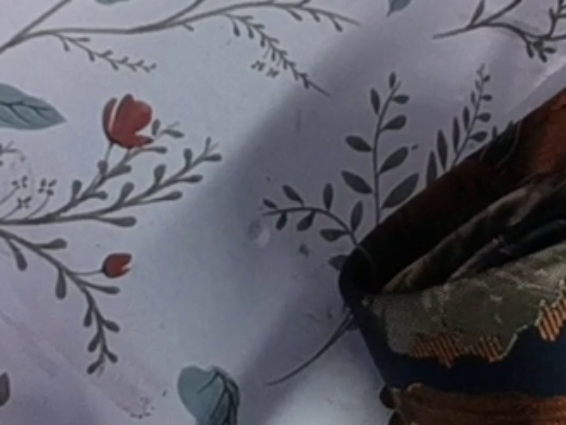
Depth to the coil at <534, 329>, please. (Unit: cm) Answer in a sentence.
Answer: The coil at <534, 329> appears at a camera distance of 8.7 cm.
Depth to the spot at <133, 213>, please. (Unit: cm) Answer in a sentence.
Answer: The spot at <133, 213> appears at a camera distance of 12.2 cm.
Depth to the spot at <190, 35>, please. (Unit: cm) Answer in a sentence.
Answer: The spot at <190, 35> appears at a camera distance of 13.0 cm.
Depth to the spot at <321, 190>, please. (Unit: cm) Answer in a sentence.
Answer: The spot at <321, 190> appears at a camera distance of 13.8 cm.
